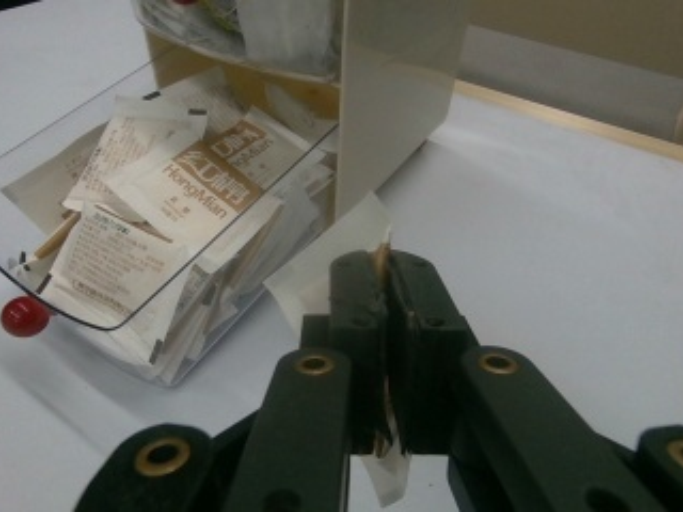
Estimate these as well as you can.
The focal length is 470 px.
What's the depth of point <129, 176> in this frame?
A) 20.8 cm
B) 91.8 cm
C) 192.8 cm
D) 43.7 cm
=> A) 20.8 cm
distance camera point <180, 222>
A) 20.0 cm
B) 51.0 cm
C) 32.0 cm
=> A) 20.0 cm
When you look at this picture and think about how far things are from the camera, which would you say is nearer, point <295, 227> or point <92, 242>?
A) point <92, 242>
B) point <295, 227>
=> A) point <92, 242>
does the camera sit more than 9.4 cm from point <259, 393>
A) Yes
B) No
=> A) Yes
depth from camera for point <496, 295>
A) 59.1 cm
B) 90.4 cm
C) 38.7 cm
D) 25.3 cm
=> D) 25.3 cm
How far away from the viewer does point <1, 336> sit?
A) 21.9 cm
B) 11.5 cm
=> A) 21.9 cm
What is the true 3D distance from point <92, 242> to point <496, 295>?
A) 39.3 cm
B) 77.3 cm
C) 20.0 cm
=> C) 20.0 cm
